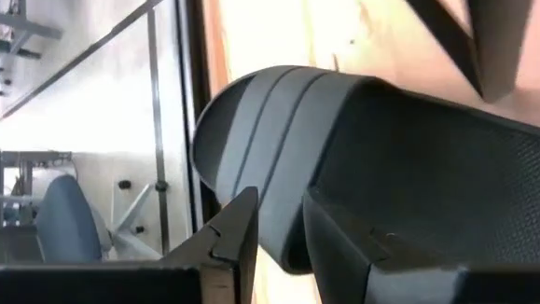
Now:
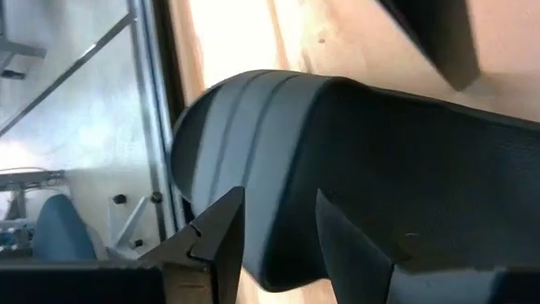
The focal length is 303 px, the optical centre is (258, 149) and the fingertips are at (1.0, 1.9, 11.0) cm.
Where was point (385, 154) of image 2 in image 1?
[410, 154]
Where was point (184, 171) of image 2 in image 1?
[209, 160]
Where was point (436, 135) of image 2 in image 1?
[464, 141]
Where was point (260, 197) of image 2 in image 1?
[287, 188]
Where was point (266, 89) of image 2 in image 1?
[298, 84]
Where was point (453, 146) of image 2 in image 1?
[479, 153]
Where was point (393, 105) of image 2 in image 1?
[422, 109]
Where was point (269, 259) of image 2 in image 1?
[291, 243]
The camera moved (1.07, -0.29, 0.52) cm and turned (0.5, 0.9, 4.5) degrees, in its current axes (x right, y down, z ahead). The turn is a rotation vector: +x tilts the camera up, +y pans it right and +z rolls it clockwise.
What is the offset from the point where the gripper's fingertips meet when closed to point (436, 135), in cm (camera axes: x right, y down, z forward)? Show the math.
In image 1: (464, 141)
Lens distortion: small
Corrected for the turn = (464, 141) rotated by (-0.5, -0.9, -4.5) degrees = (456, 128)
Disparity in x = 456 − 436 = 20 px
Pixels from centre = 456 − 258 = 198 px
Depth = (focal length × move right − pixels from centre × move ahead) / disparity = (303 × 1.07 − 198 × 0.52) / 20 = (324.21 − 102.96) / 20 = 221.25 / 20 = 11.1 cm
Right of the camera = (x − centre x) × depth / focal length = (436 − 258) × 11.1 / 303 = 6.5 cm
Down from the camera = (y − centre y) × depth / focal length = (135 − 149) × 11.1 / 303 = -0.5 cm
From the fingertips = (right, down, depth) − fingertips = (6.5, -0.5, 11.1) − (1.0, 1.9, 11.0) = (5.5, -2.4, 0.1) cm
Between the fingers? no
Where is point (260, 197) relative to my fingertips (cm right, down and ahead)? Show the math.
In image 1: (287, 188)
Lens distortion: small
Corrected for the turn = (287, 188) rotated by (-0.5, -0.9, -4.5) degrees = (285, 188)
Disparity in x = 285 − 260 = 25 px
Pixels from centre = 285 − 258 = 27 px
Depth = (focal length × move right − pixels from centre × move ahead) / disparity = (303 × 1.07 − 27 × 0.52) / 25 = (324.21 − 14.04) / 25 = 310.17 / 25 = 12.4 cm
Right of the camera = (x − centre x) × depth / focal length = (260 − 258) × 12.4 / 303 = 0.1 cm
Down from the camera = (y − centre y) × depth / focal length = (197 − 149) × 12.4 / 303 = 2.0 cm
From the fingertips = (right, down, depth) − fingertips = (0.1, 2.0, 12.4) − (1.0, 1.9, 11.0) = (-0.9, 0.1, 1.4) cm
Between the fingers? maybe
